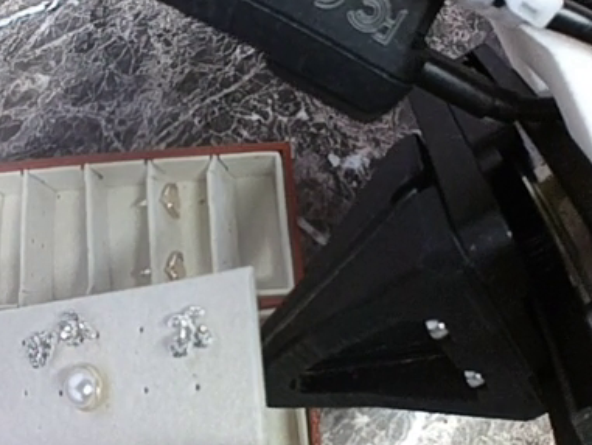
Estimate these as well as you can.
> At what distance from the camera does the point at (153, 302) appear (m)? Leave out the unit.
0.118
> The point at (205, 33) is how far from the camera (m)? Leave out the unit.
0.239
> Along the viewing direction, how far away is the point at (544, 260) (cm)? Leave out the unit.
9.4
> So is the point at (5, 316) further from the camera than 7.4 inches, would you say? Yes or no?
No.
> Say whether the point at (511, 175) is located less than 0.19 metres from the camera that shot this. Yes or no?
Yes.
